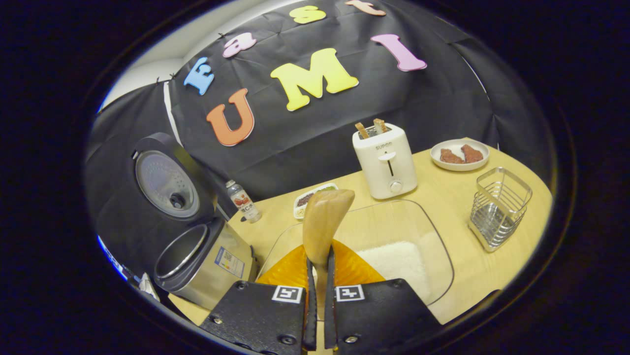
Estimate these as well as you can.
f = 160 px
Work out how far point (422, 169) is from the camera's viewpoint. Roughly 43.0 centimetres from the viewpoint.
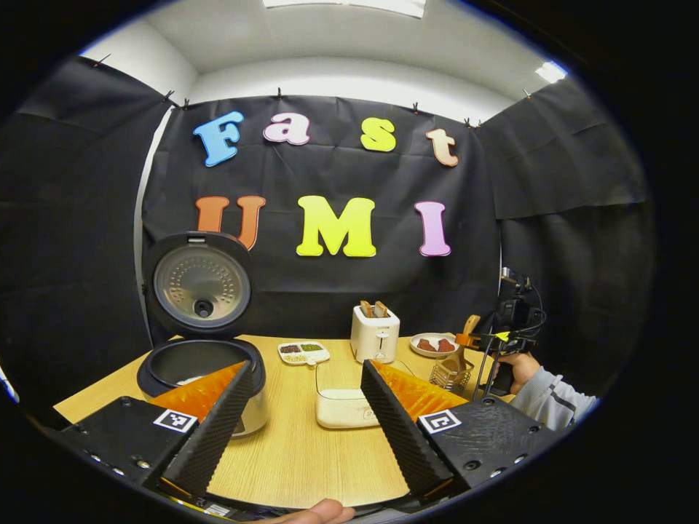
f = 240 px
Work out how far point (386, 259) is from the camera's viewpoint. Roughly 105.4 centimetres from the viewpoint.
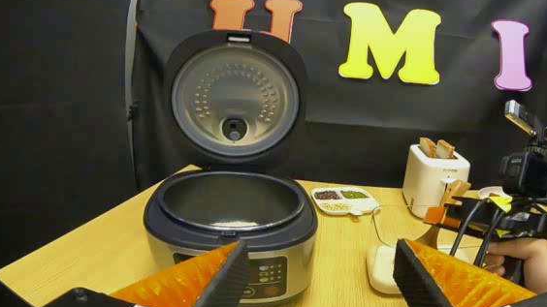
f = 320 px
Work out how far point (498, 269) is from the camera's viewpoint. Roughly 23.2 centimetres from the viewpoint.
